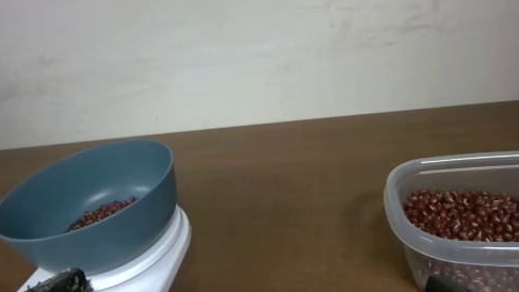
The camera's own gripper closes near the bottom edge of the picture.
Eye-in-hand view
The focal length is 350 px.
Ignoring sideways offset, the bowl at pixel column 119, row 169 is ahead of the fingertips along the gripper's pointing direction by 29.3 cm.
Compared with the fingertips, the bowl at pixel column 119, row 169 sits off to the side by 16.5 cm to the left.
